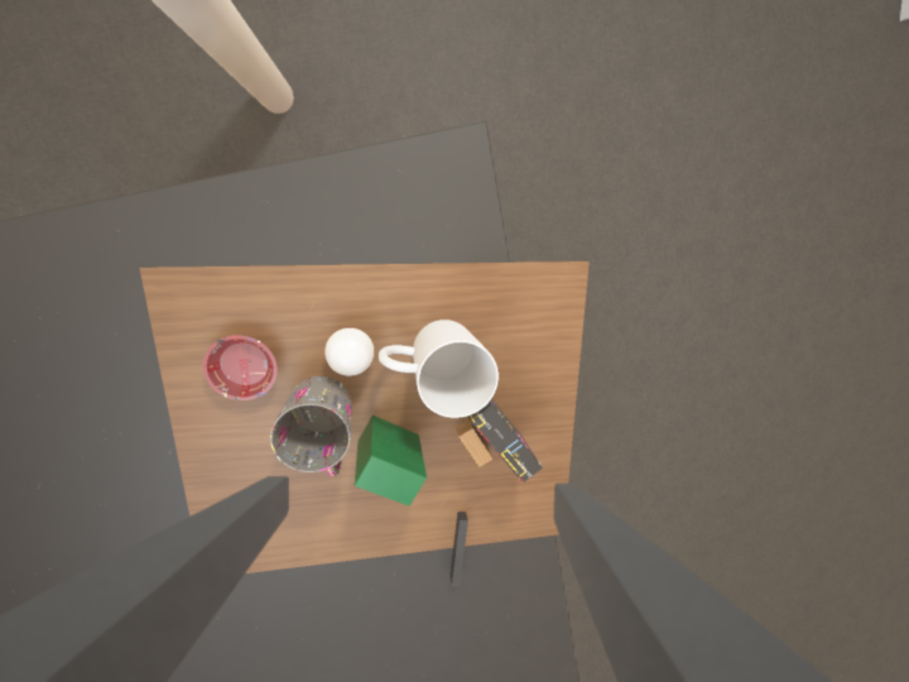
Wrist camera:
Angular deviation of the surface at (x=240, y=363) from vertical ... 90°
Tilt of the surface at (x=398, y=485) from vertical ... 90°
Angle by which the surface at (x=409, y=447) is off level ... 90°
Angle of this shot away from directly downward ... 19°
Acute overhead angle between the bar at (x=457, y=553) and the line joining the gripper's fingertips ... 85°
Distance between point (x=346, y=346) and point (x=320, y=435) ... 14.4 cm
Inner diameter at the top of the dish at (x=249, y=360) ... 7.3 cm
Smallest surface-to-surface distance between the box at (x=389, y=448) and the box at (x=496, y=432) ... 7.8 cm
